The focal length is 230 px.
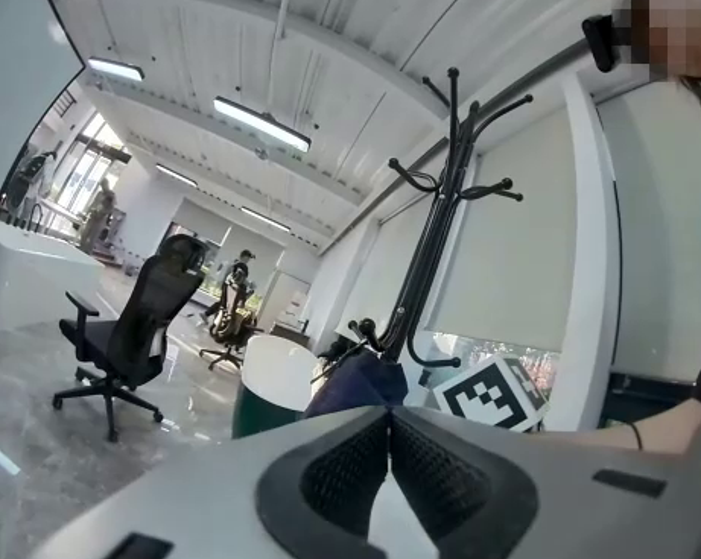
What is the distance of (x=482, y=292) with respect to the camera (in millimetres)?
1000

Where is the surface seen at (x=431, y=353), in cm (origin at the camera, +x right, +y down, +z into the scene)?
(46.6, 43.5, 124.7)

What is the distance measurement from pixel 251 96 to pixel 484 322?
3215 millimetres

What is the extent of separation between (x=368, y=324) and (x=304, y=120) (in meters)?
2.928

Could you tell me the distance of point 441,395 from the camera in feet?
0.560

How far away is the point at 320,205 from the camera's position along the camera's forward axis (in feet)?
13.823

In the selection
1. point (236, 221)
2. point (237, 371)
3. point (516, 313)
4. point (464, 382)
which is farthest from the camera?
point (236, 221)

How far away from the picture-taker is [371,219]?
3205mm

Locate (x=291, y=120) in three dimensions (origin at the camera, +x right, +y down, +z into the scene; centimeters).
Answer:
(-75.8, -190.9, 248.8)

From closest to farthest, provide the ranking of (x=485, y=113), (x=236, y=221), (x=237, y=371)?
(x=485, y=113), (x=237, y=371), (x=236, y=221)

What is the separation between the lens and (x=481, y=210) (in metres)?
1.270

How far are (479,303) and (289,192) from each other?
13.359 feet

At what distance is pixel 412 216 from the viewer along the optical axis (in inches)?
92.14

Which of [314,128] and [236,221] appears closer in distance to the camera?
[314,128]

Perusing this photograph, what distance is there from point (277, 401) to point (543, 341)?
4.468 ft

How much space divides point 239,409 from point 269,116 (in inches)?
105.74

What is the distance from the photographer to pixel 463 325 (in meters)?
1.022

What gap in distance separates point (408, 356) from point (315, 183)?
2.895 metres

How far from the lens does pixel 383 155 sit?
8.104ft

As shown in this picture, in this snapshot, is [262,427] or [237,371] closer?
[262,427]

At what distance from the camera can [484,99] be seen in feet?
3.932

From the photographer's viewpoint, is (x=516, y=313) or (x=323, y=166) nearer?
(x=516, y=313)

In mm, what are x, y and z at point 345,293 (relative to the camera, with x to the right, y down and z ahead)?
(-61, 186, 2967)
